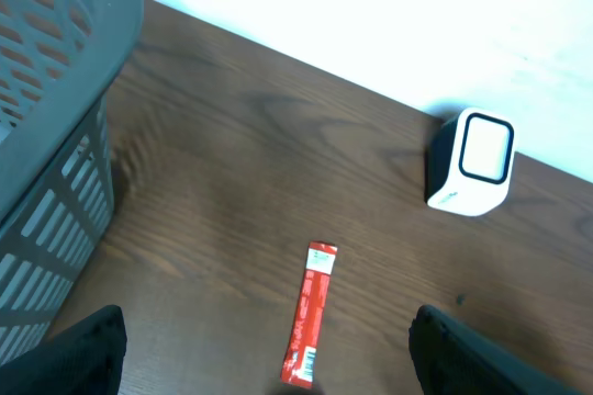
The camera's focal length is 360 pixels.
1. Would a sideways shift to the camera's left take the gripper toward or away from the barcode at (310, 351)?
away from
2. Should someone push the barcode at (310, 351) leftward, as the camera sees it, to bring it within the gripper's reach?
yes
